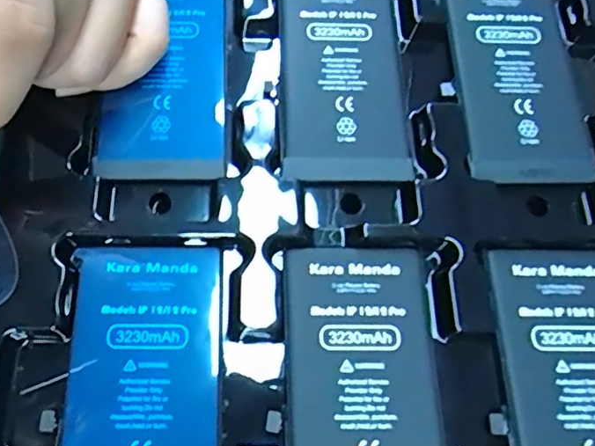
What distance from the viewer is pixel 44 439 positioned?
0.507ft

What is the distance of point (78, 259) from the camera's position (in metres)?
0.168

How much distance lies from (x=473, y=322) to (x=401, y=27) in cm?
10.9

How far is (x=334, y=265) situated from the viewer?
177 millimetres

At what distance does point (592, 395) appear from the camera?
0.173 metres

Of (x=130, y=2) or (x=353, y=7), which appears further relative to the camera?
(x=353, y=7)

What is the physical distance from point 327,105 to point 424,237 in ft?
0.183

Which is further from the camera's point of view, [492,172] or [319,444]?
[492,172]

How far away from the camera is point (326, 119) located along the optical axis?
192 millimetres

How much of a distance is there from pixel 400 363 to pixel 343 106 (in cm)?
8.6

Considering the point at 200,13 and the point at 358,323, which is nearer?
the point at 358,323

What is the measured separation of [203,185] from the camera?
18.1cm

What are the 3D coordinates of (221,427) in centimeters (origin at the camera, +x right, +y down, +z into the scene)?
(-2.2, 5.7, 16.2)

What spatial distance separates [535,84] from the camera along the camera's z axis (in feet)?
0.669

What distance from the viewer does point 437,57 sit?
0.686ft

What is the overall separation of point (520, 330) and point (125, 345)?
11.7 centimetres

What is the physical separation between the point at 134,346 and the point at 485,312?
0.103 metres

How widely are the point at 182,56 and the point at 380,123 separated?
7.4cm

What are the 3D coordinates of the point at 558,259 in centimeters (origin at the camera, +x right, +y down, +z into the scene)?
(8.0, 1.1, 18.5)

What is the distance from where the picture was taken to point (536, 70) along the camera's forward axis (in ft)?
0.676

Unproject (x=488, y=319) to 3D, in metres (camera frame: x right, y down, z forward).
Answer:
(0.055, 0.028, 0.172)
